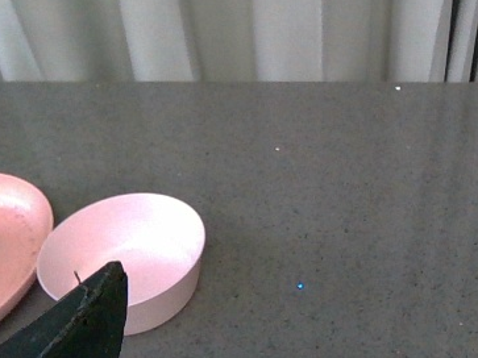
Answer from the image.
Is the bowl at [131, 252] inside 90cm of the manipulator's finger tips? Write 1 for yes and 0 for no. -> 1
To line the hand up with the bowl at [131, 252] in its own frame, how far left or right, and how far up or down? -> left by 14.9cm, down by 21.3cm
